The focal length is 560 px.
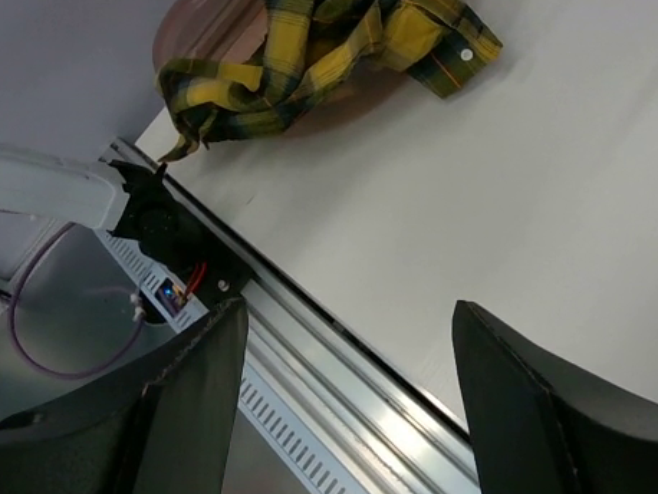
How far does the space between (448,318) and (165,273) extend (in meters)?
0.385

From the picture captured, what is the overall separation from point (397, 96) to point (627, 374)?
1.297 ft

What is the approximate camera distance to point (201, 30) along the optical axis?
0.807m

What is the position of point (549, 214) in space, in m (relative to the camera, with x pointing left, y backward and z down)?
(-0.209, -0.523, -0.031)

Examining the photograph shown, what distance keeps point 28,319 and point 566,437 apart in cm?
90.6

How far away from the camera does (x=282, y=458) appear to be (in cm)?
55.9

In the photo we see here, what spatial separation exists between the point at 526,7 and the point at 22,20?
63.2 centimetres

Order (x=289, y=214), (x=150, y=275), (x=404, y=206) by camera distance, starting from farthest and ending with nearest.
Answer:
(x=150, y=275)
(x=289, y=214)
(x=404, y=206)

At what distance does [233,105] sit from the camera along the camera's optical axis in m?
0.585

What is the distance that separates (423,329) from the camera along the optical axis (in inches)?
21.24

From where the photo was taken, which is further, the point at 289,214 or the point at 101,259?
the point at 101,259

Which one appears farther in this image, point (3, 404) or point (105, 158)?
point (105, 158)

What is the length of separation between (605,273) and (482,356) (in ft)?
1.373

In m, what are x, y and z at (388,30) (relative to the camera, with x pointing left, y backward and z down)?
(-0.059, -0.550, -0.215)

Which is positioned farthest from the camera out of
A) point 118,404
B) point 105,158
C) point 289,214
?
point 105,158

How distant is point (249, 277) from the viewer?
667 millimetres

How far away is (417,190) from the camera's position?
1.982 ft

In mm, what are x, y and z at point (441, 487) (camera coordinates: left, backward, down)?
(-96, -477, 204)

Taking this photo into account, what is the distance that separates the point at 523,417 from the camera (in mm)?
88

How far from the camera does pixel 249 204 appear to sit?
71.6 centimetres

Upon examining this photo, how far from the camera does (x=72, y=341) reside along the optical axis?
0.775 m

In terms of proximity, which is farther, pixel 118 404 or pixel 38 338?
pixel 38 338

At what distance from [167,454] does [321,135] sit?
63.8 centimetres
